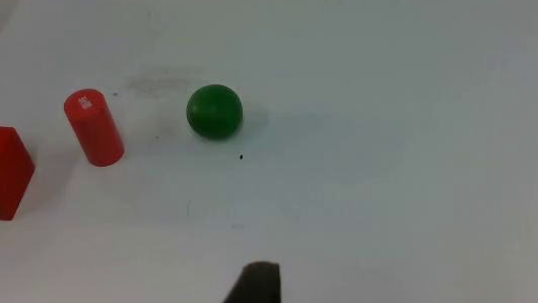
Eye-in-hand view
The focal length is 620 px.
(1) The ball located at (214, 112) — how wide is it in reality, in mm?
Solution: ~44 millimetres
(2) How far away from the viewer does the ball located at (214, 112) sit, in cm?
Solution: ~47.5 centimetres
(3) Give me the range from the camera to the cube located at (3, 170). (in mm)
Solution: ~433 millimetres
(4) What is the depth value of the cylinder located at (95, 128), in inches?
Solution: ~17.6 inches
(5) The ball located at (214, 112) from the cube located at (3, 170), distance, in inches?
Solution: ~6.0 inches
